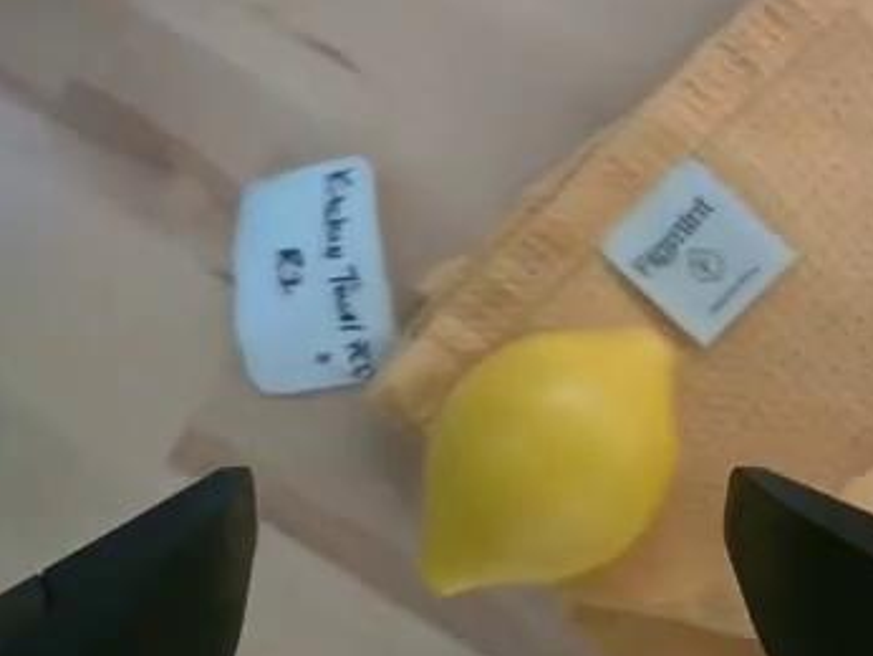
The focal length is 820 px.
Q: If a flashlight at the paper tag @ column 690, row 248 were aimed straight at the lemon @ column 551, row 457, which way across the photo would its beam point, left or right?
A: left
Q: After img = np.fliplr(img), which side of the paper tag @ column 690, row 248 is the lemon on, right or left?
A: right
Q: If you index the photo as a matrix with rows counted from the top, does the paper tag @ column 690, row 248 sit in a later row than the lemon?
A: no
